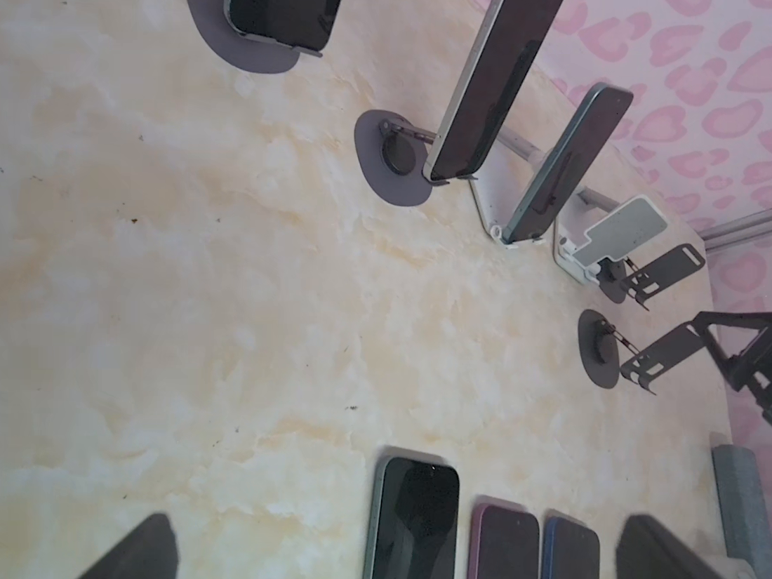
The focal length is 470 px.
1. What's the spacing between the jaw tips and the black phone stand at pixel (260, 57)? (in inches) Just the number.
13.0
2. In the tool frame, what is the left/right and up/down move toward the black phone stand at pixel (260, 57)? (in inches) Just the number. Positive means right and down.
-3.9, -2.5
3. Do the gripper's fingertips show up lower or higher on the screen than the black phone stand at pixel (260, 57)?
lower
